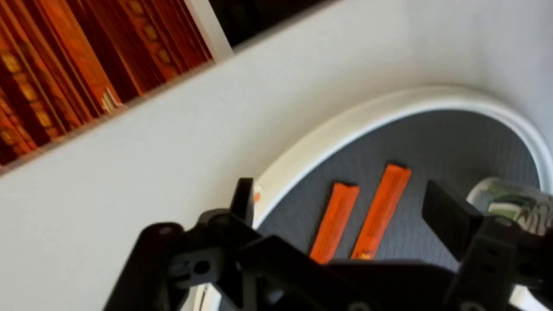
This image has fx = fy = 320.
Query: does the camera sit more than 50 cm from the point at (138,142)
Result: No
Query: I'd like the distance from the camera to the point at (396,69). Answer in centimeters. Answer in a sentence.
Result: The point at (396,69) is at a depth of 28.9 cm.
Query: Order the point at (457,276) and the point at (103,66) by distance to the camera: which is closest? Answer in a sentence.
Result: Checking the point at (457,276) against the point at (103,66), the one with less depth is the point at (457,276).
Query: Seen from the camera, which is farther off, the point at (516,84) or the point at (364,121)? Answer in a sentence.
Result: Out of the point at (516,84) and the point at (364,121), the one further from the camera is the point at (516,84).
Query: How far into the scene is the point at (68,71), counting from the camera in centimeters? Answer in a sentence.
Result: The point at (68,71) has a depth from the camera of 29.9 cm.
